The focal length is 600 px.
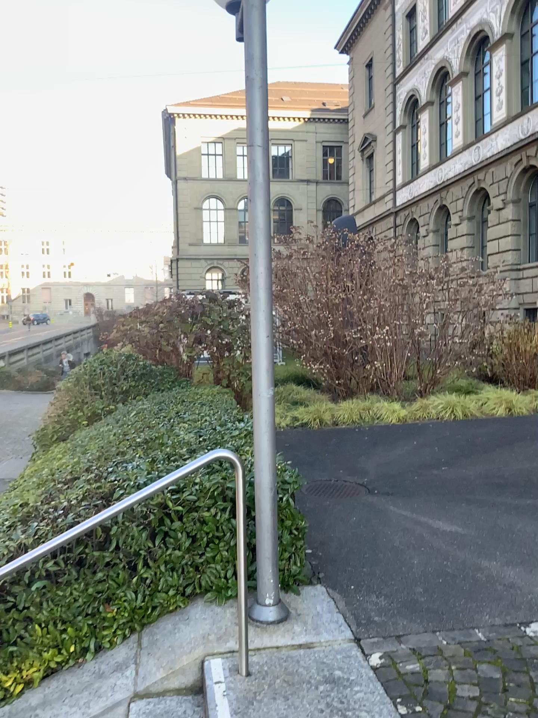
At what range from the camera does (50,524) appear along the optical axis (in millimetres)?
3674

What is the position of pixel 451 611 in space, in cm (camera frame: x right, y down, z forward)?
(93, 132, 304)

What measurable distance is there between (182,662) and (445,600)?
1.39 metres

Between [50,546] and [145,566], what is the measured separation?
112 cm

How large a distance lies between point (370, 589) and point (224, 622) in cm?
87

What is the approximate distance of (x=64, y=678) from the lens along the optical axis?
10.1 feet

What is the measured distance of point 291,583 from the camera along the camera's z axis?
3338 millimetres

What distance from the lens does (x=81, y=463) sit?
464cm

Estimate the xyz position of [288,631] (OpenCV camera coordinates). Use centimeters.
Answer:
(10, 135, 290)

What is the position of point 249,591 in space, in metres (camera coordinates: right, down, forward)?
(-0.10, 1.30, 3.25)

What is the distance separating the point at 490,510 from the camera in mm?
4668

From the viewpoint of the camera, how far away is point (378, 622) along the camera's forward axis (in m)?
2.96

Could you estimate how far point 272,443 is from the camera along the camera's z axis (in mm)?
3053

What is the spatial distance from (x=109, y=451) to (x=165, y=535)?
1.36 meters

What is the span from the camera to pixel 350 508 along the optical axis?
16.1 ft

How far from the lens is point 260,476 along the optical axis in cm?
302
